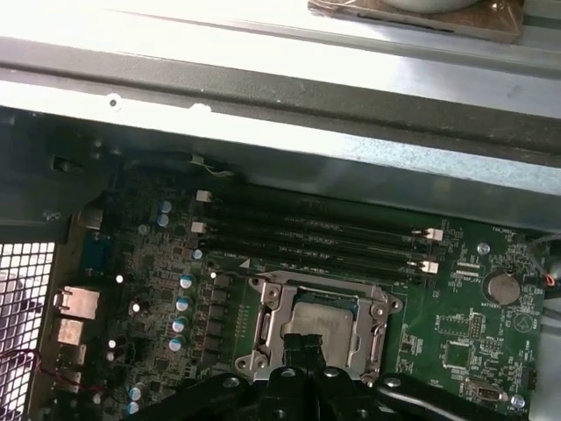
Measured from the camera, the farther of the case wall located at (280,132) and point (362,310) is point (362,310).
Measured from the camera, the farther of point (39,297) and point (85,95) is point (39,297).
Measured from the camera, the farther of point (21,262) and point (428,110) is point (21,262).
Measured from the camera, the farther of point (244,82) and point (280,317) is point (280,317).
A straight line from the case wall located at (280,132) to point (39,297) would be 19cm long.
